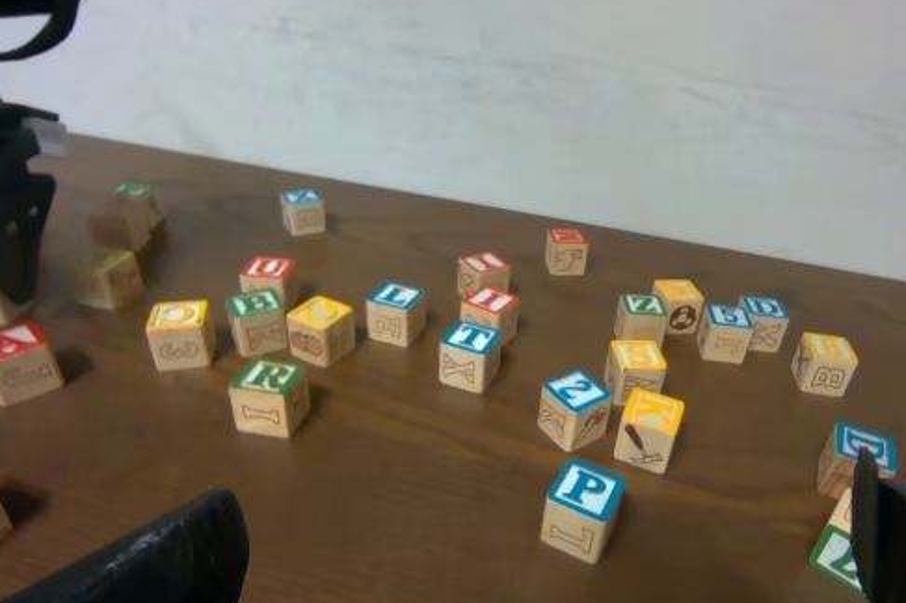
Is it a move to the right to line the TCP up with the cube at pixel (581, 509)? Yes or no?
Yes.
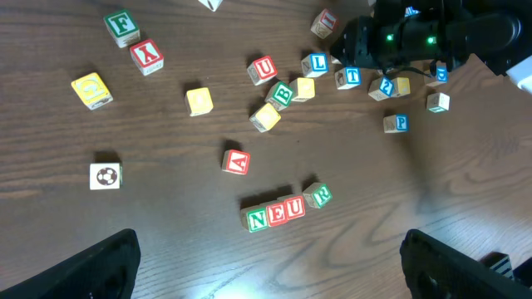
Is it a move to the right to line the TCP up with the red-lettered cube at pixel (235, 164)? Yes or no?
No.
